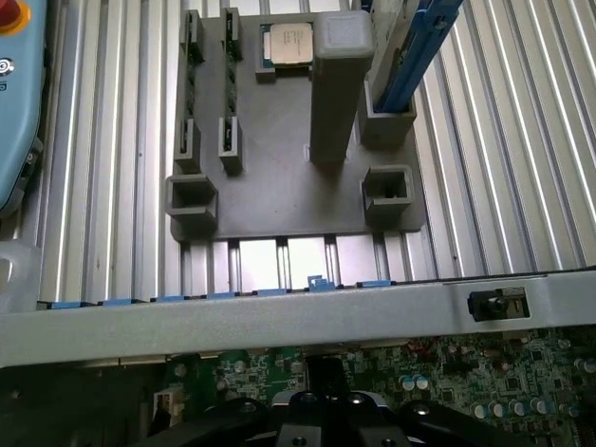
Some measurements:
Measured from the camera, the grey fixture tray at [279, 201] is 31 centimeters away.
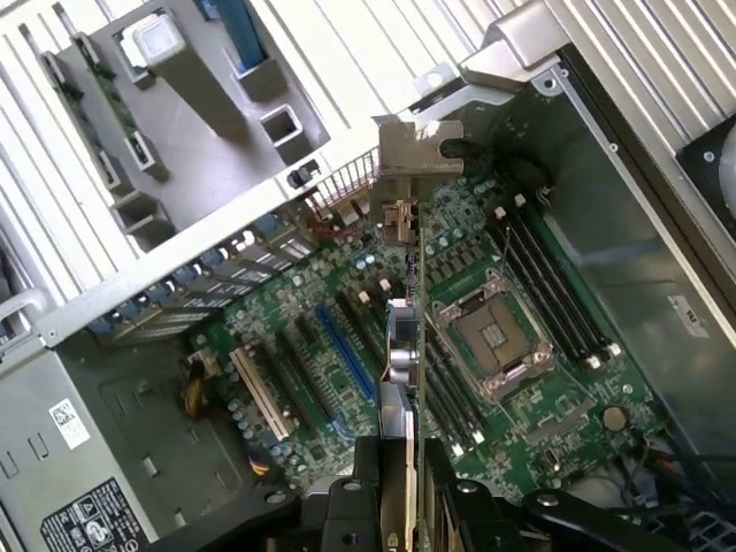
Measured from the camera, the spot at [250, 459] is 36 centimeters away.
